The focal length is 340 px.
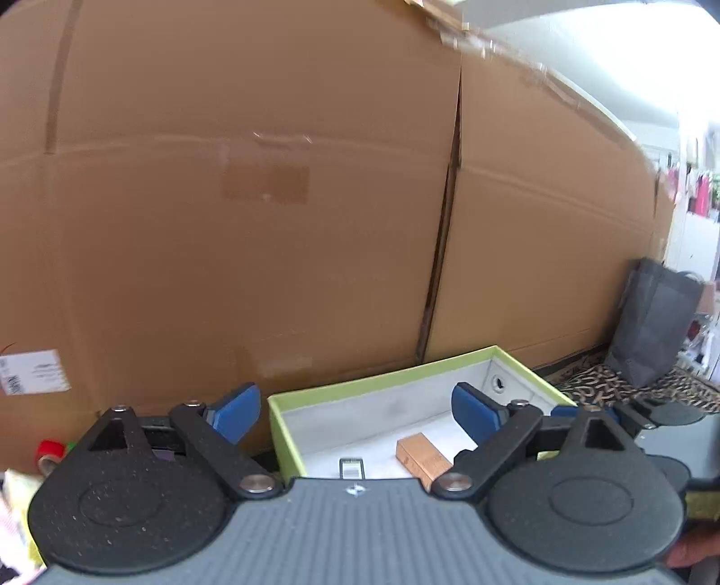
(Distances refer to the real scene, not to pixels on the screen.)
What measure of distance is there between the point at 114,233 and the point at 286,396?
0.20 m

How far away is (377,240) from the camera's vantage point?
28.8 centimetres

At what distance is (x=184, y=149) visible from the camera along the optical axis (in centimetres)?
19.3

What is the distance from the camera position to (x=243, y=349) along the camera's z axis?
0.891 ft

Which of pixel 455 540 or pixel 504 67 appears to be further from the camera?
pixel 504 67

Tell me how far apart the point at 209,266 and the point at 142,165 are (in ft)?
0.30

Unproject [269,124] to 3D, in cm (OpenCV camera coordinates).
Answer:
(-6.0, -13.0, 21.2)

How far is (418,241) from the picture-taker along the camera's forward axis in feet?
1.00

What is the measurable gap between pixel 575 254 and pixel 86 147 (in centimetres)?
57.4

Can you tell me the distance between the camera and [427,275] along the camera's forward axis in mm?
326

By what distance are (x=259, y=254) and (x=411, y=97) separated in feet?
0.61

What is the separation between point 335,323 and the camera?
11.87 inches

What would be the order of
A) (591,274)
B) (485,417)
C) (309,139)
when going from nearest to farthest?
(485,417), (309,139), (591,274)

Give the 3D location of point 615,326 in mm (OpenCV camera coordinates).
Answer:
(568, 47, 555)

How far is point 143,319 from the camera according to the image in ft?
0.73

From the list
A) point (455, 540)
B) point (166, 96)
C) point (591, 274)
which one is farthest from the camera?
point (591, 274)

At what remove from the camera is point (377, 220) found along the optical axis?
0.918 feet

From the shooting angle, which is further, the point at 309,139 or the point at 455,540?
the point at 309,139

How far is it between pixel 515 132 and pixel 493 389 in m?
0.30

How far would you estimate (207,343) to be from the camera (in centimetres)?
25.4

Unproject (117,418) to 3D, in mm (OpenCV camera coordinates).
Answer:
(-71, 35, 78)

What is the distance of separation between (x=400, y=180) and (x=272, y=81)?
137 mm

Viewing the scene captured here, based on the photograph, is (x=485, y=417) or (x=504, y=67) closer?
(x=485, y=417)
